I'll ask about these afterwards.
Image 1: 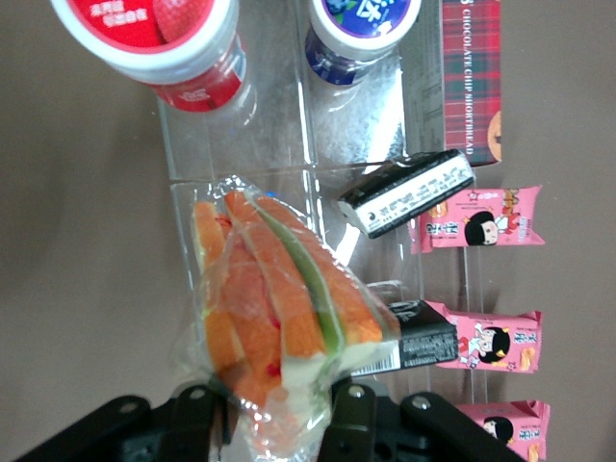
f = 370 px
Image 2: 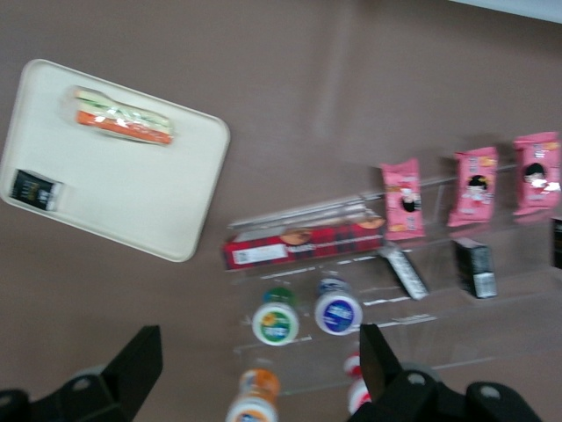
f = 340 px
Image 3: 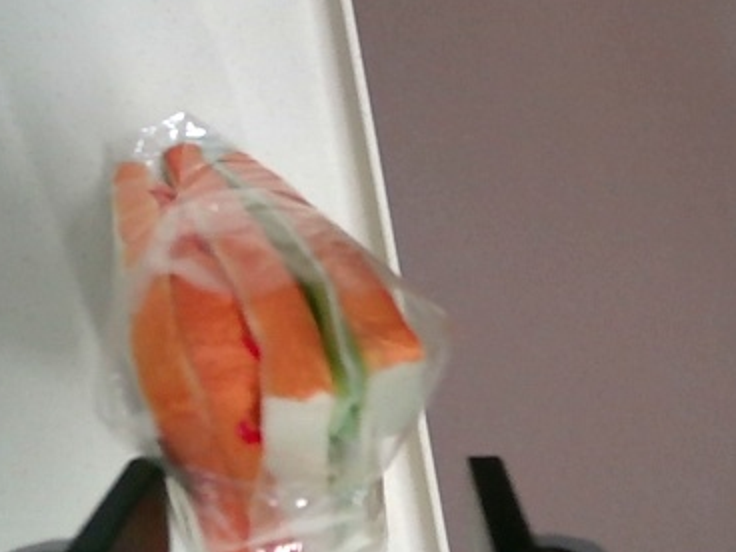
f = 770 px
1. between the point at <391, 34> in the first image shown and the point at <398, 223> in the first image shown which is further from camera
point at <398, 223> in the first image shown
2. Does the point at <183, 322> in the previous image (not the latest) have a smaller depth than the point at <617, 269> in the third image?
no
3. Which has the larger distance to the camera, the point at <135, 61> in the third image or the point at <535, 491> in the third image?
point at <535, 491> in the third image
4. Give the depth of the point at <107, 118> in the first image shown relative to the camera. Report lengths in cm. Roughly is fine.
32
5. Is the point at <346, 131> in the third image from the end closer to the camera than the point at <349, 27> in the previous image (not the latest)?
yes
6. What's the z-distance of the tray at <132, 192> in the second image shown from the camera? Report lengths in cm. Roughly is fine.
61
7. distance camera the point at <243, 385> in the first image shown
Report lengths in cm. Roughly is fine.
11
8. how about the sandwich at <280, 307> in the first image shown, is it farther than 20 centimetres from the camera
no
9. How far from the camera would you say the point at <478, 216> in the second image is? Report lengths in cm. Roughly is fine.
52
